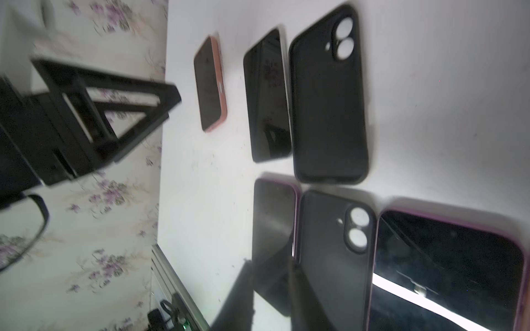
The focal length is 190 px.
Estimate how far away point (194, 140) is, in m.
0.397
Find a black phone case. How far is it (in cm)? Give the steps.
Pixel: (330, 149)
Endpoints: (321, 19), (332, 182)
Size in the image = √((332 − 321)² + (182 − 19)²) = 163 px
Physical size ≈ 15.4 cm
Depth = focal length × physical size ÷ size in the image = 190 × 15.4 ÷ 163 = 18.0 cm
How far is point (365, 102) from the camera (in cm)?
16.3
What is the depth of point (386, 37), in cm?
15.1
